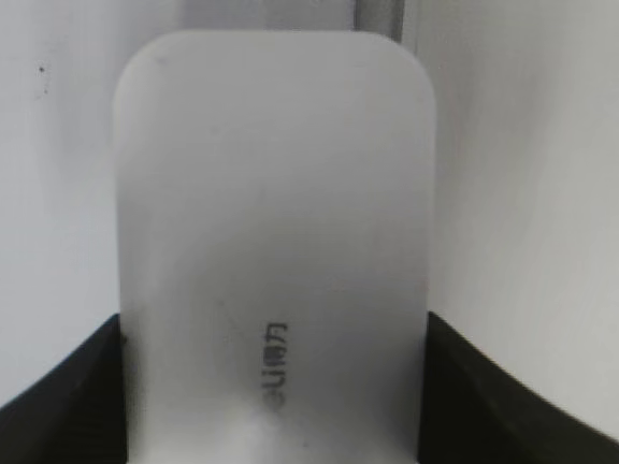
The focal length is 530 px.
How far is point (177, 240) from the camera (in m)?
0.106
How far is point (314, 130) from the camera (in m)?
0.103
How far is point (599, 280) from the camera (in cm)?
18.6
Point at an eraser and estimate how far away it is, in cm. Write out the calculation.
Position in the image: (273, 246)
Endpoints: (120, 272), (426, 272)
Size in the image = 426 - 120 = 306 px
Physical size ≈ 6.2 cm
Depth = focal length * physical size / size in the image = 530 * 6.2 / 306 = 10.7 cm
